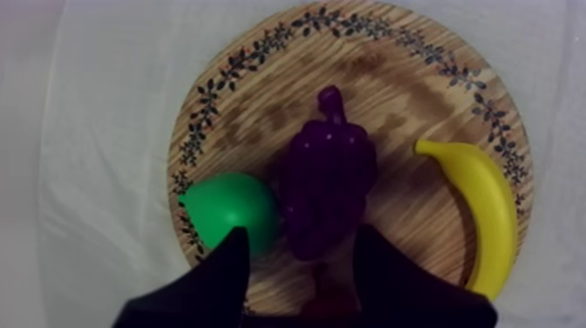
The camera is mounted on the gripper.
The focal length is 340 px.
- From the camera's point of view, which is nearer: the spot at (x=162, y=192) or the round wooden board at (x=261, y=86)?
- the round wooden board at (x=261, y=86)
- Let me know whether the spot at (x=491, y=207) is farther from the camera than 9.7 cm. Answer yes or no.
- yes
